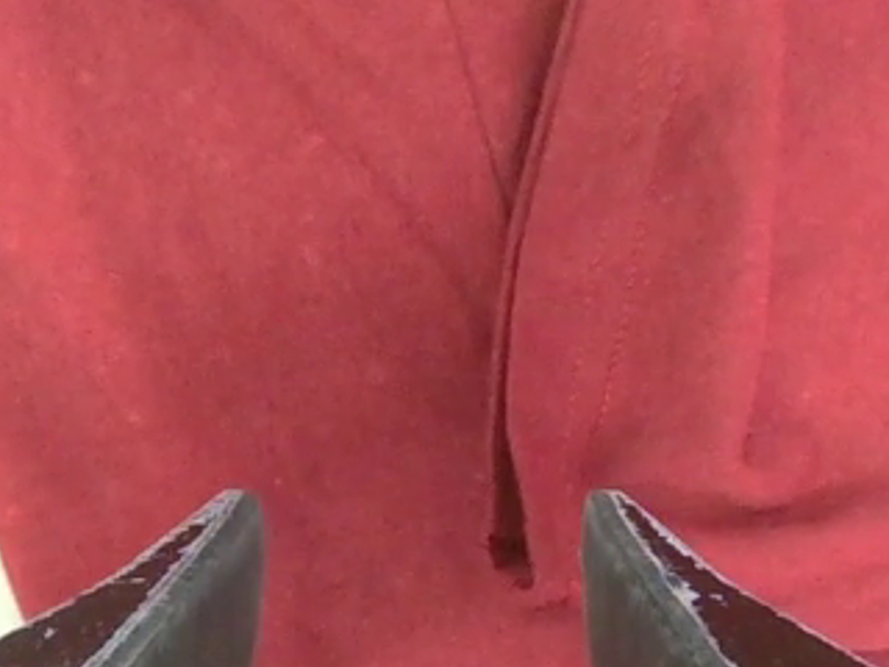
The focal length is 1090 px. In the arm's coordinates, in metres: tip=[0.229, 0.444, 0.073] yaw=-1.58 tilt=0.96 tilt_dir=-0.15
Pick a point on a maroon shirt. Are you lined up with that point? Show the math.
Maroon shirt: at (251, 118)
Spot straight below the gripper: (369, 507)
Error right in the image ≈ -0.023 m
Error up in the image ≈ 0.069 m
Image right, in the arm's axes = (cos(yaw), sin(yaw)) = (cos(-1.58), sin(-1.58)) = (-0.009, -1.000)
Image up, in the arm's axes = (-sin(yaw), cos(yaw)) = (1.000, -0.009)
Move = error right × image right + error up × image up = -0.023 × (-0.009, -1.000) + 0.069 × (1.000, -0.009) = (0.069, 0.022) m
Goal = tip + move = (0.229, 0.444) + (0.069, 0.022) = (0.298, 0.466) m
Distance to move = √(0.069² + 0.022²) = 0.072 m
Lined up (within 0.02 m)? 0.072 ≥ 0.02, so no
